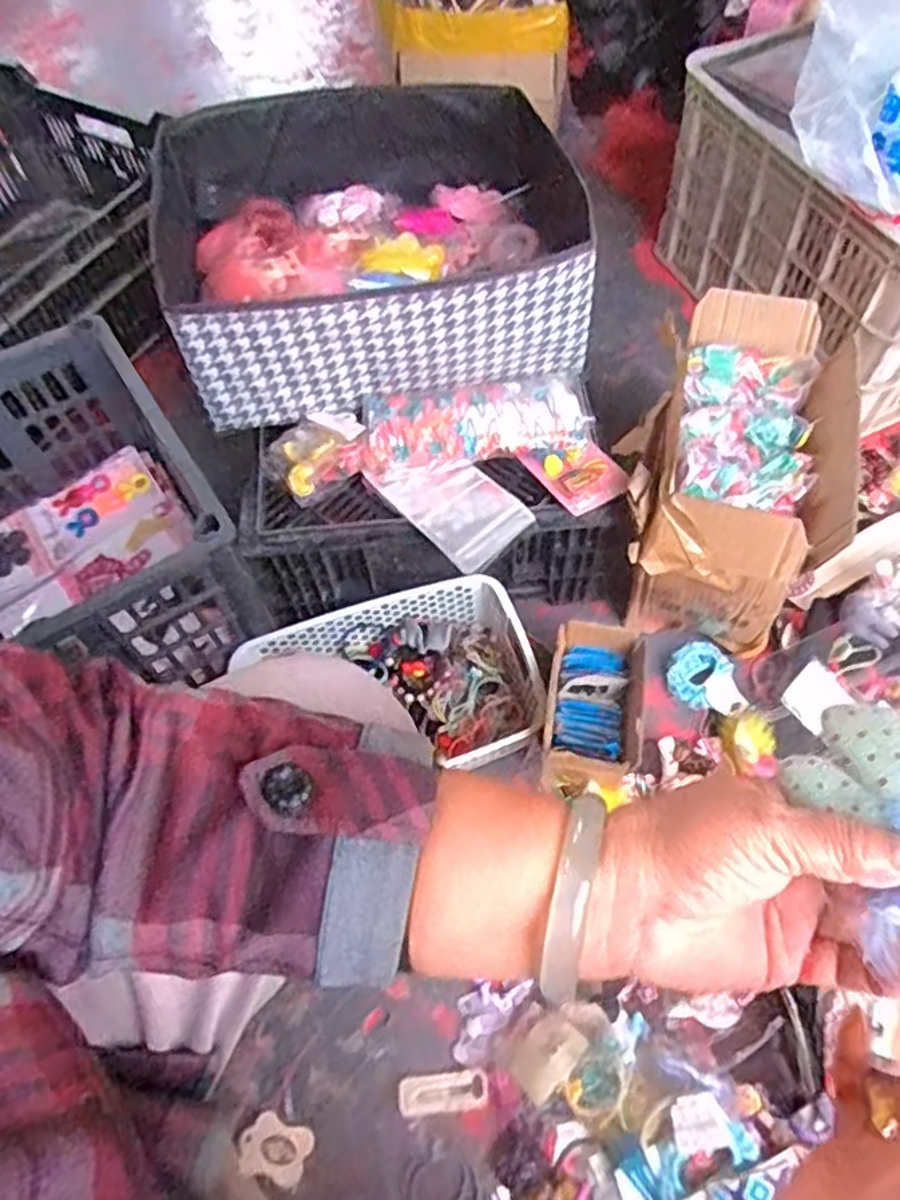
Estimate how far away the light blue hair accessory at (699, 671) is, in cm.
87.3
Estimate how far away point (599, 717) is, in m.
0.75
